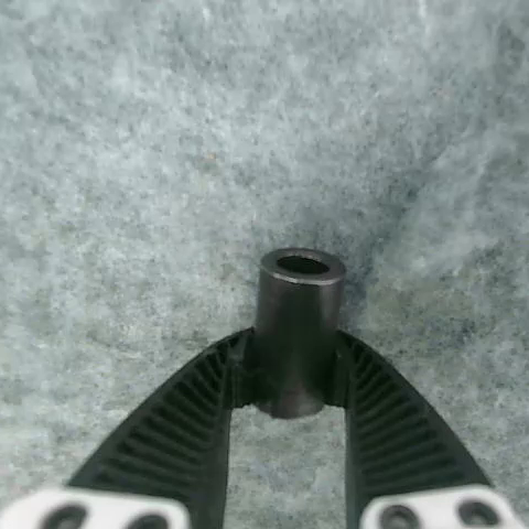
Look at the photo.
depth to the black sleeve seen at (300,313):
10 cm
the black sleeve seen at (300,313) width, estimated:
2 cm
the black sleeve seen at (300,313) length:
4 cm
